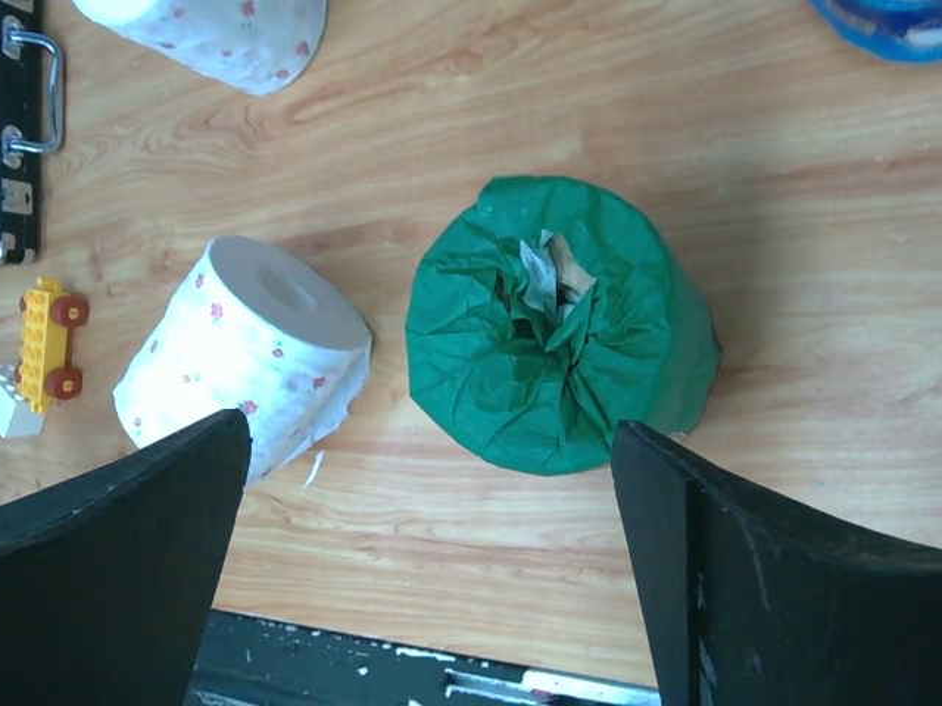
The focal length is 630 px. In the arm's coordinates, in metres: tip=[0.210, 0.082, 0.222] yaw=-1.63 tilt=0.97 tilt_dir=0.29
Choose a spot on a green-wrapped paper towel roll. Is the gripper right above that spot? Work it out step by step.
Green-wrapped paper towel roll: at (565, 344)
Spot straight below the gripper: (547, 400)
Gap right in the image: about 0.004 m
Gap up in the image: about 0.020 m
Image right, in the arm's axes = (cos(yaw), sin(yaw)) = (cos(-1.63), sin(-1.63)) = (-0.059, -0.998)
Image up, in the arm's axes = (-sin(yaw), cos(yaw)) = (0.998, -0.059)
Move = gap right * image right + gap up * image up = 0.004 * (-0.059, -0.998) + 0.020 * (0.998, -0.059) = (0.020, -0.005) m
Target = tip + move = (0.210, 0.082) + (0.020, -0.005) = (0.230, 0.077) m
Length of the move = sqrt(0.020^2 + (-0.005)^2) = 0.021 m
Lined up (within 0.02 m)? 0.021 >= 0.02, so no
